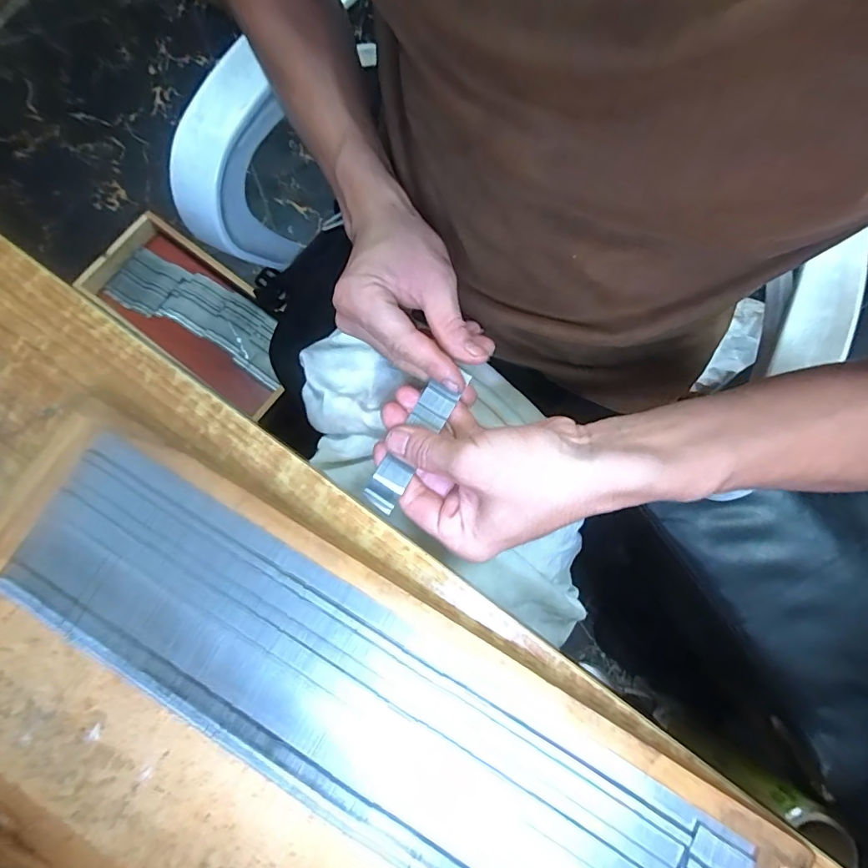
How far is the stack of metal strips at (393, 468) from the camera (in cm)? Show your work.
Edge pixels: (447, 387), (374, 508)
True size: about 8.9 cm
Size in the image = sqrt((447 - 374)^2 + (508 - 387)^2) = 141 px
Focal length: about 470 px
Distance from the camera = focal length * true size / size in the image = 470 * 8.9 / 141 = 29.7 cm
